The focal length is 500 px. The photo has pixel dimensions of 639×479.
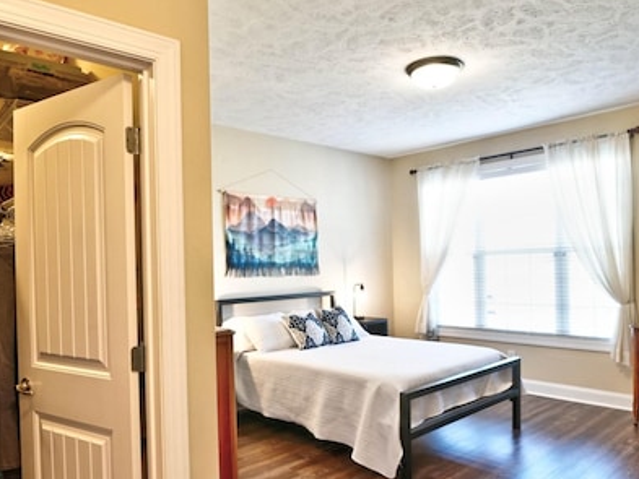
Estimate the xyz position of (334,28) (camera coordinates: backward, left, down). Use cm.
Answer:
(-280, -8, -115)

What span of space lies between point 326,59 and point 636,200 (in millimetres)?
3038

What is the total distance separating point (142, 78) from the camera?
1.64 meters

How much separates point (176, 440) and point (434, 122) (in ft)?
12.6

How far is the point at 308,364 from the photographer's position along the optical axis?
3.62 m

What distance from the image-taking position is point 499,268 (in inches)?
207

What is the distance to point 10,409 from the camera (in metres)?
2.05

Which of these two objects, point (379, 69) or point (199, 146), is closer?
point (199, 146)

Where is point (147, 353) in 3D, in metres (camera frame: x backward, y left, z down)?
(-1.60, 0.56, 0.37)

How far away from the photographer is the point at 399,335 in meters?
6.08

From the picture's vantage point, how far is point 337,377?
3.37 m

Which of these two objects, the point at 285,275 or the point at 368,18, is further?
the point at 285,275

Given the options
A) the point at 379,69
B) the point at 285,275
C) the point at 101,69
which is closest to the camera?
the point at 101,69

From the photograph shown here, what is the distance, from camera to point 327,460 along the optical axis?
11.1 feet

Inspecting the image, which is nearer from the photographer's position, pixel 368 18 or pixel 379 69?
pixel 368 18

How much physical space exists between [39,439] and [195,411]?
0.72 m

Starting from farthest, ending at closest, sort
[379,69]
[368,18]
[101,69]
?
[379,69], [368,18], [101,69]

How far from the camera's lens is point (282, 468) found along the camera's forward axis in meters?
3.24

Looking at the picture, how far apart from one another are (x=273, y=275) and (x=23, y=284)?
3.12 m

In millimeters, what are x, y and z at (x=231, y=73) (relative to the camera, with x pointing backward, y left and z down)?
(-3418, 594, -1109)

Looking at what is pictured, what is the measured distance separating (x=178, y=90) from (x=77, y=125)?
422 millimetres

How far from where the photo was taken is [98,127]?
1.71 meters

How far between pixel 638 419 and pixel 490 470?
1.66 meters
